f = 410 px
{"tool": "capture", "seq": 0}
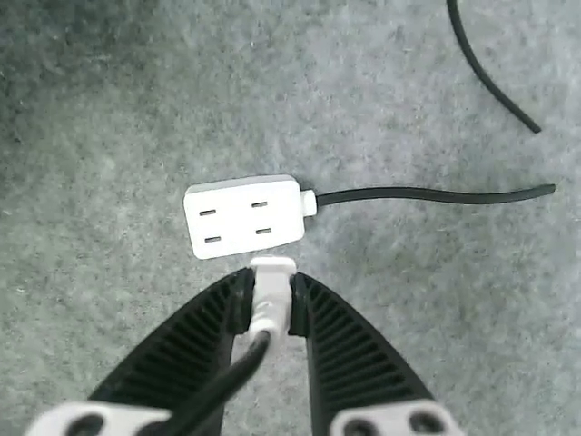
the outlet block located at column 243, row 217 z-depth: 174 mm
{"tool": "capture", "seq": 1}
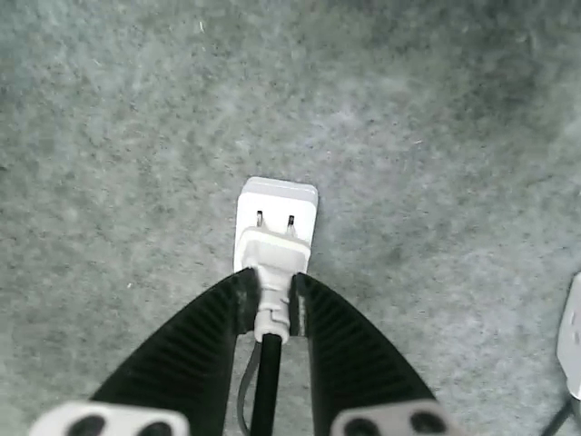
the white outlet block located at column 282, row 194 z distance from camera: 155 mm
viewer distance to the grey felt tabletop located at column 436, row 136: 152 mm
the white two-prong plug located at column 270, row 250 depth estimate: 149 mm
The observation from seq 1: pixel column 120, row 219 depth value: 182 mm
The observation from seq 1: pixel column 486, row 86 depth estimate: 143 mm
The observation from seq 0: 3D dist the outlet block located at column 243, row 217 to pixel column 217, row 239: 15 mm
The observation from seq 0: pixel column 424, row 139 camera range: 196 mm
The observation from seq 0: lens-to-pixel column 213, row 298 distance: 109 mm
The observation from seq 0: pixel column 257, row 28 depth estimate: 173 mm
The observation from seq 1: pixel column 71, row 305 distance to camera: 208 mm
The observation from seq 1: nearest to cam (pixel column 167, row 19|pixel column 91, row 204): pixel column 167, row 19
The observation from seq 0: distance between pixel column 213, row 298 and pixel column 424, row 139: 134 mm
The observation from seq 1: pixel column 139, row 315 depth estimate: 206 mm
